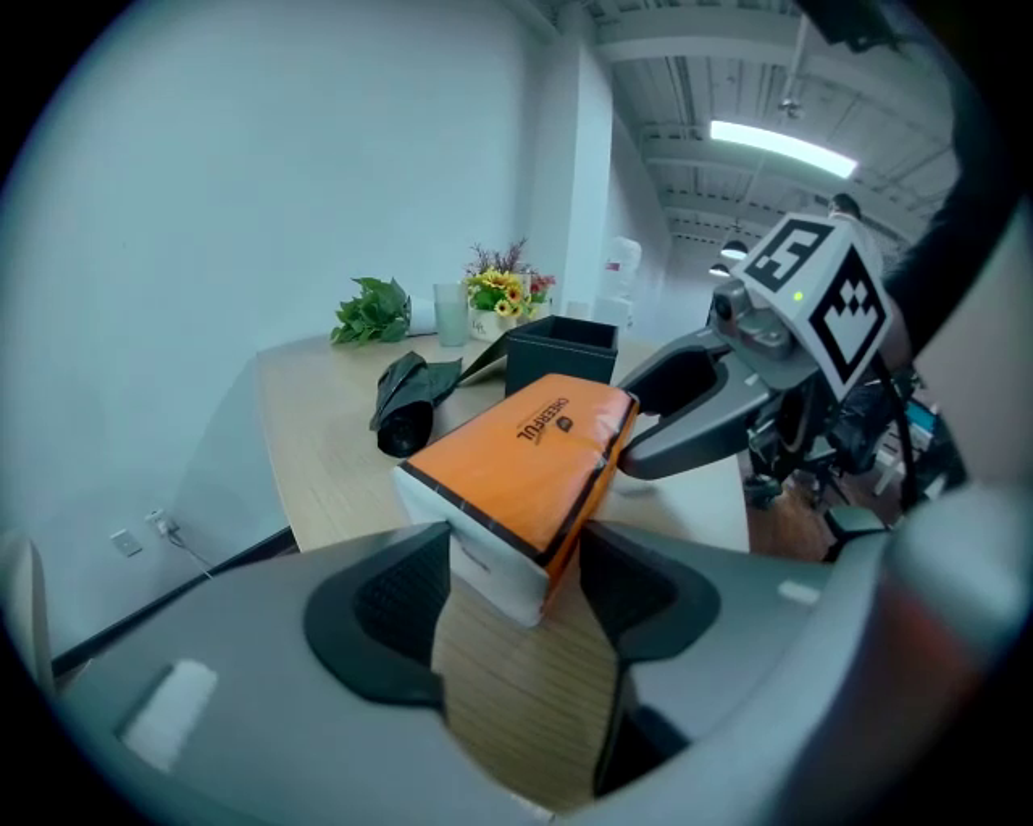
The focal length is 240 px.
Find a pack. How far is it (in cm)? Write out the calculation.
Pixel: (525, 458)
Edges: (441, 439), (589, 516)
Size in the image = sqrt((589 - 441)^2 + (516 - 439)^2) = 167 px
Real size ≈ 7.1 cm
Distance = focal length * real size / size in the image = 240 * 7.1 / 167 = 10.2 cm
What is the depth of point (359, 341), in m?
0.532
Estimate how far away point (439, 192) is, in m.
0.757
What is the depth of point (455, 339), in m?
0.531
